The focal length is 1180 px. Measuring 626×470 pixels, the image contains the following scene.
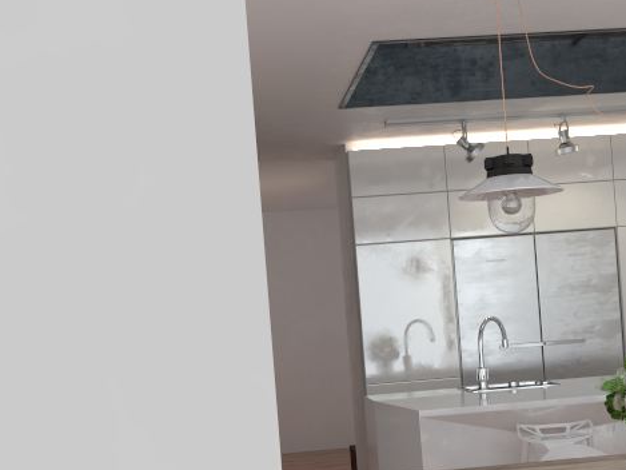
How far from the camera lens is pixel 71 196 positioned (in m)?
1.72

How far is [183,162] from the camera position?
174 centimetres

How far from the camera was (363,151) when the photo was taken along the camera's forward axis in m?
7.80

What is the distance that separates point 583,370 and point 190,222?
6454 millimetres

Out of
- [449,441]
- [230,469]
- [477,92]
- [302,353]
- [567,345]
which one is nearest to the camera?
[230,469]

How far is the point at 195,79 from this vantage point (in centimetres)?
175

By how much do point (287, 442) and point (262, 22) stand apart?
8111 mm

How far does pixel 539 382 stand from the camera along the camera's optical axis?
6.40 meters

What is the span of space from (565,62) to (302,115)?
1.50 metres

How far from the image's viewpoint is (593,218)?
788 cm

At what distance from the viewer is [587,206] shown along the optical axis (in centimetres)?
788

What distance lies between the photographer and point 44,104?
1731 millimetres

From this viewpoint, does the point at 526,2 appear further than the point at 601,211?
No

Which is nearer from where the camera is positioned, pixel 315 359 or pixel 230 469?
pixel 230 469

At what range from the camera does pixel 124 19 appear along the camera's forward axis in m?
1.75

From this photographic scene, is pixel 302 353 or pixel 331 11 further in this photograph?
pixel 302 353

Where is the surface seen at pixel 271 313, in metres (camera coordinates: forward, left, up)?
(12.27, 0.43, -0.81)

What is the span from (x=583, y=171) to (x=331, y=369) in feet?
16.4

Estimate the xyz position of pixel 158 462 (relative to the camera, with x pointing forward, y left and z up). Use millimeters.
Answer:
(1703, 225, -330)

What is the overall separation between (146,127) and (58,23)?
192 millimetres

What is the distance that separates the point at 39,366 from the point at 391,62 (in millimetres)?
5102

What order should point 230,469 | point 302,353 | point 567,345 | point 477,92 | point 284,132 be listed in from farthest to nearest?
point 302,353 > point 567,345 > point 284,132 > point 477,92 > point 230,469

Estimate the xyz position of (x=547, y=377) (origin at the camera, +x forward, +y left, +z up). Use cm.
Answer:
(778, -156, -94)
